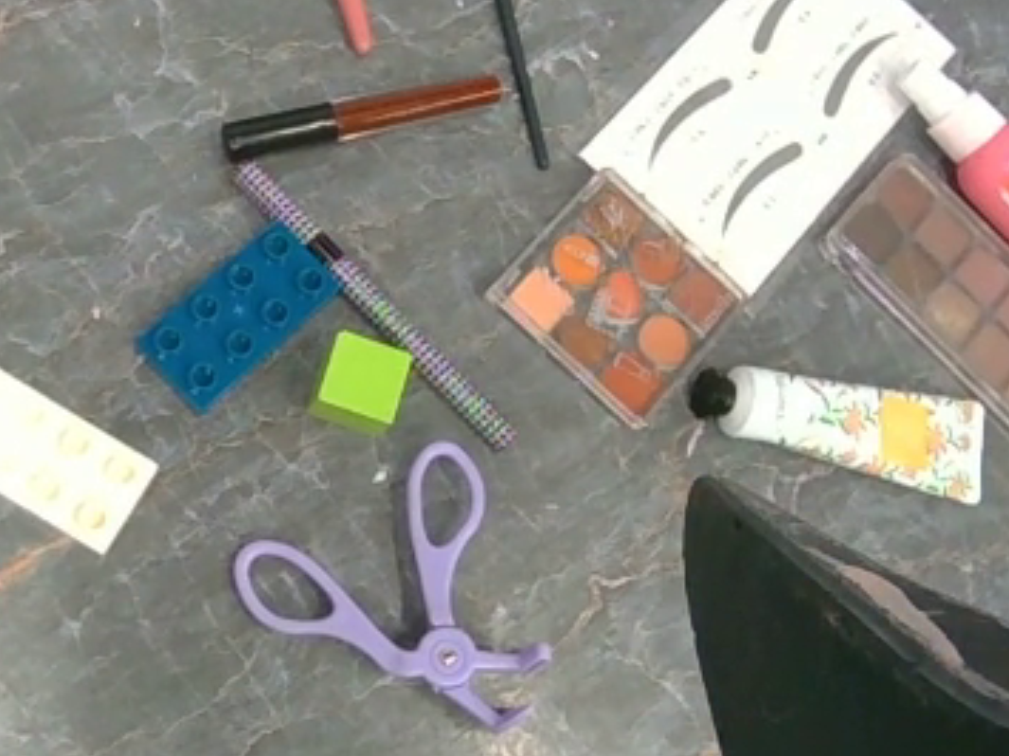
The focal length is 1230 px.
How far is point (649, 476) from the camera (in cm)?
42.0
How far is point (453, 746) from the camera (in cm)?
38.7
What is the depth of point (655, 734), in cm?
39.8
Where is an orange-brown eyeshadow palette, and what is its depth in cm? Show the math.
Position in the image: (609, 288)
Edges: (546, 231), (689, 362)
Size in the image = √((689 − 546)² + (362 − 231)²) = 194 px
Physical size ≈ 6.7 cm
Distance from the camera = focal length × physical size ÷ size in the image = 1230 × 6.7 ÷ 194 = 42.5 cm
